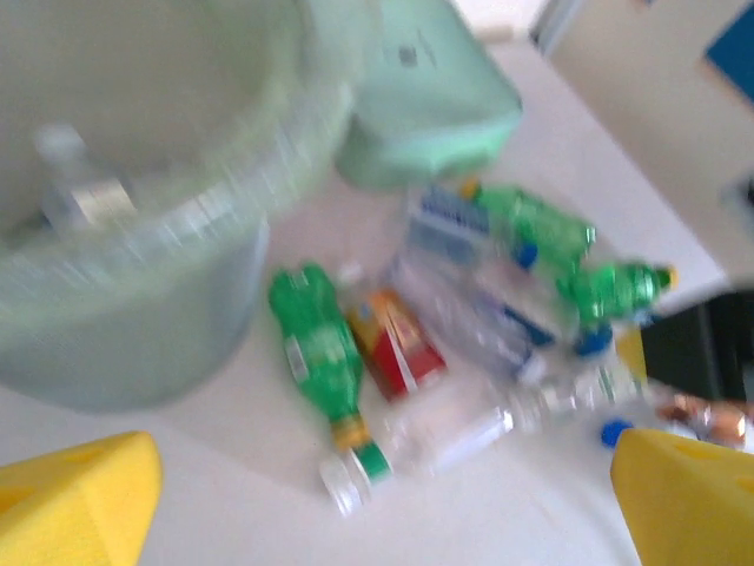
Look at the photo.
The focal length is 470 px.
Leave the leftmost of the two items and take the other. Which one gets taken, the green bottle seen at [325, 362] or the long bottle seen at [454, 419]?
the long bottle
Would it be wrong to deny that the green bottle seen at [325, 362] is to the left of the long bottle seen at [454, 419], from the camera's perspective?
yes
